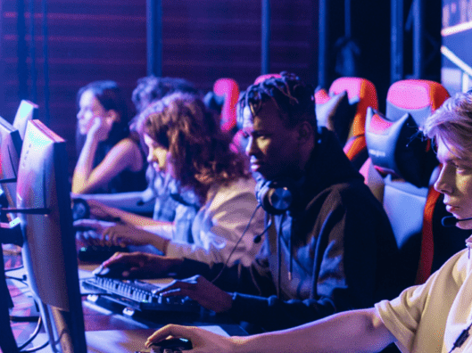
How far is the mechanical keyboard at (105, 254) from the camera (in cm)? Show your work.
Endpoints: (78, 251), (129, 251)
Physical size ≈ 14.4 cm
Size in pixels = 129 - 78 = 51 px
Focal length ≈ 830 px
Depth = focal length · physical size / size in pixels = 830 · 14.4 / 51 = 234.4 cm
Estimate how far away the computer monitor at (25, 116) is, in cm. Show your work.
Endpoints: (35, 103), (21, 139)
Physical size ≈ 9.2 cm
Size in pixels = √((35 - 21)² + (139 - 103)²) = 39 px
Depth = focal length · physical size / size in pixels = 830 · 9.2 / 39 = 195.8 cm
